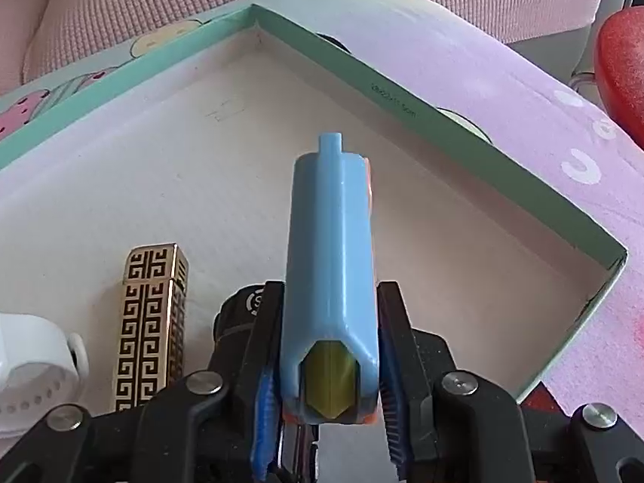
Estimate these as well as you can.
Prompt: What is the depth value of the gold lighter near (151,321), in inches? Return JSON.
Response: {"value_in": 5.6}

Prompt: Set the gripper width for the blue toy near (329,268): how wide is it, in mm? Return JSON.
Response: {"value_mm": 19}

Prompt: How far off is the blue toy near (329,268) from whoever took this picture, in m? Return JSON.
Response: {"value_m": 0.093}

